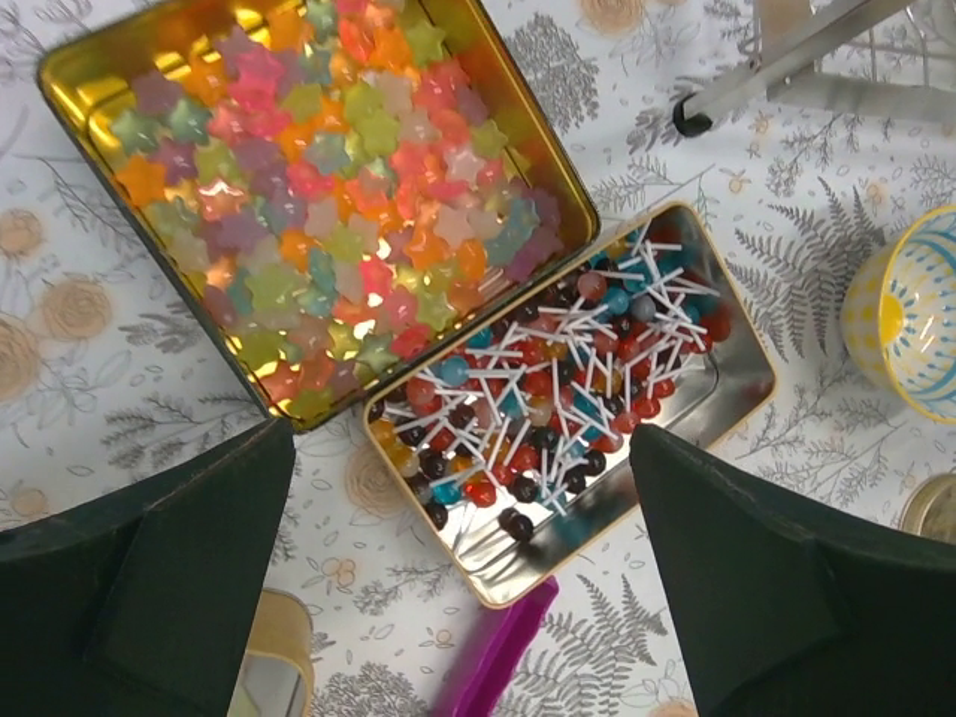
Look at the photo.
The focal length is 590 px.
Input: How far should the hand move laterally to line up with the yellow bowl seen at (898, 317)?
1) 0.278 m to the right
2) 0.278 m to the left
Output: 1
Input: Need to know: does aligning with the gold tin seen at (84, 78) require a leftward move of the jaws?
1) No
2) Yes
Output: 2
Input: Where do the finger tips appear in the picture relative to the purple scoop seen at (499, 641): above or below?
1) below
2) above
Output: 2
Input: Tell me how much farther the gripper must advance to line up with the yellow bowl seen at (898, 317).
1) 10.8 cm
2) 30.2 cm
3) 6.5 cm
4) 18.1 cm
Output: 4
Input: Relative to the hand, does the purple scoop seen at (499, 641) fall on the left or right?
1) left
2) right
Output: 2
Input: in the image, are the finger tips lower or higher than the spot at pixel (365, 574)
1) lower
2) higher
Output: 2
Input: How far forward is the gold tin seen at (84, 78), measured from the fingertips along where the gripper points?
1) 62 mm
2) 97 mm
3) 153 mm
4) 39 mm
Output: 3
